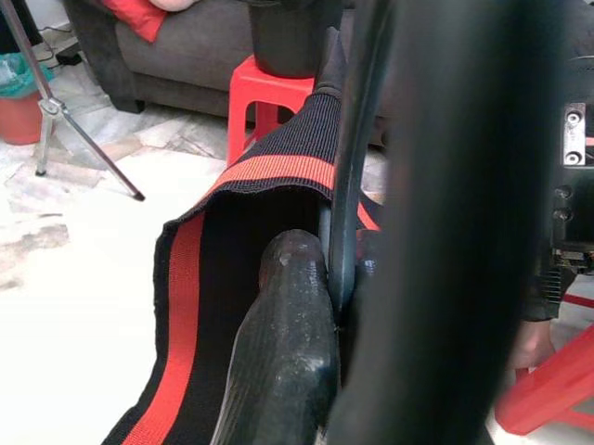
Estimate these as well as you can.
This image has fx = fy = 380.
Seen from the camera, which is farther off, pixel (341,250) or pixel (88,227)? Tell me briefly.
pixel (88,227)
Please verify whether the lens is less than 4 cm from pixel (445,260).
No
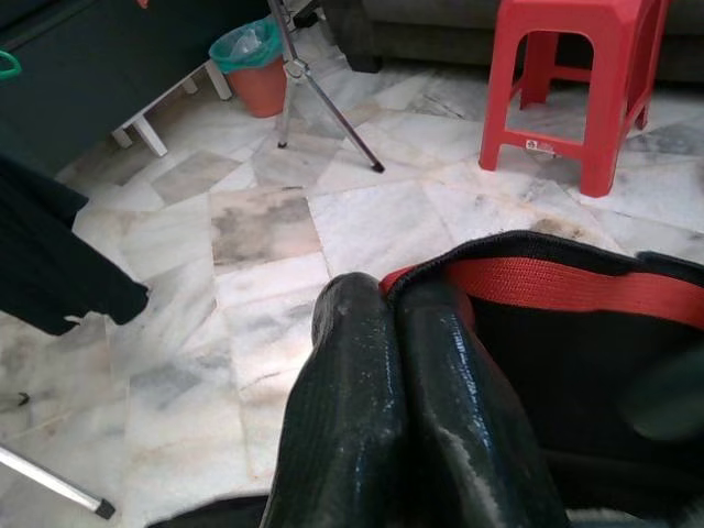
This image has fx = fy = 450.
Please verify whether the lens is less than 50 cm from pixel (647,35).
No
